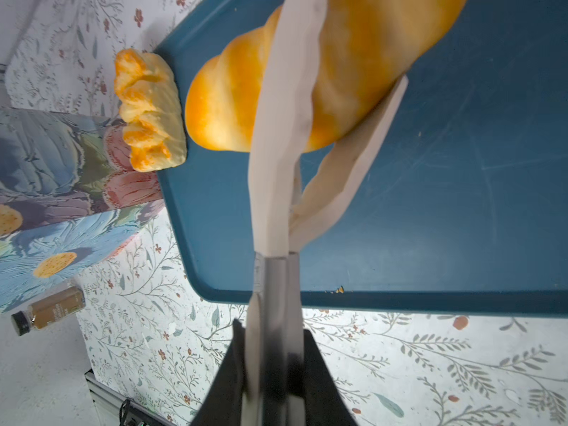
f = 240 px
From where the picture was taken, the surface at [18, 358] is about 53cm away.
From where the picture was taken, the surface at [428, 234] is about 17cm away.
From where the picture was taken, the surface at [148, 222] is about 34cm away.
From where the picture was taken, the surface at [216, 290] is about 29cm away.
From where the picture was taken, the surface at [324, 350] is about 24cm away.
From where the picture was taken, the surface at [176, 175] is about 28cm away.
